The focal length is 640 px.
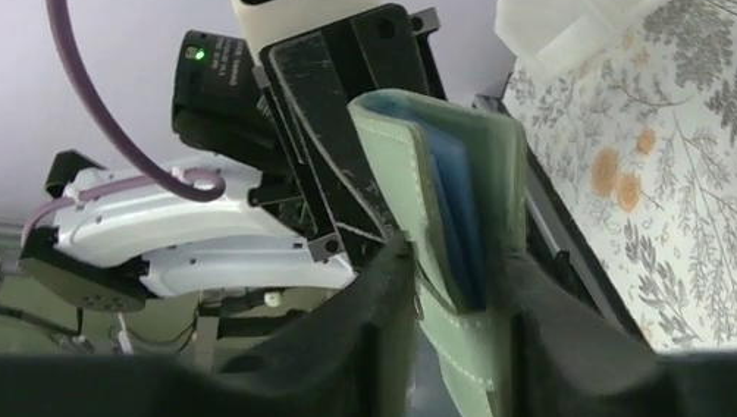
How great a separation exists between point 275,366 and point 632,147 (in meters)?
0.425

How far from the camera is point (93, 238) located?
1.583 feet

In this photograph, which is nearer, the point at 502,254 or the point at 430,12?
the point at 502,254

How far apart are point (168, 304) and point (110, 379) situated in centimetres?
93.8

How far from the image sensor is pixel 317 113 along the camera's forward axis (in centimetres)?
24.3

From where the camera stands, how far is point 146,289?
559 mm

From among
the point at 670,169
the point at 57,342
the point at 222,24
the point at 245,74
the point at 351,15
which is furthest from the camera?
the point at 57,342

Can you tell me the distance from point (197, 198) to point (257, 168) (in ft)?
0.214

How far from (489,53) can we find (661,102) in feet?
1.315

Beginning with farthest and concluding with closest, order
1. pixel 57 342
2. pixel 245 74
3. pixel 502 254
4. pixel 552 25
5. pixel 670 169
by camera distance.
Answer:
pixel 57 342 > pixel 552 25 > pixel 670 169 > pixel 245 74 > pixel 502 254

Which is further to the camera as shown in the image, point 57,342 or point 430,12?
point 57,342

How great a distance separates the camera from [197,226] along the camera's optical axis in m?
0.459

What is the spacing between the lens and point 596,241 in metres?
0.479

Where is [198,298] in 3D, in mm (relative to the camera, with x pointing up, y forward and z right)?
(-124, 936, -232)

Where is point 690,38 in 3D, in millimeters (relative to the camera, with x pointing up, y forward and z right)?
(112, 389, 213)

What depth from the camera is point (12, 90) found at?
2.570ft

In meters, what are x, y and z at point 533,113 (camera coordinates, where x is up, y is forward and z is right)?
(0.097, 0.630, 0.169)

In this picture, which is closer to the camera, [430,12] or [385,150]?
[385,150]

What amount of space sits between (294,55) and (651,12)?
27.6 cm

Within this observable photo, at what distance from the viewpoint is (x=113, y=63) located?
771 millimetres

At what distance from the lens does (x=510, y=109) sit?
2.276ft

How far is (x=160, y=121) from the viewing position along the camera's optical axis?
0.818 meters

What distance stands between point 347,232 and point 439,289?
118 millimetres
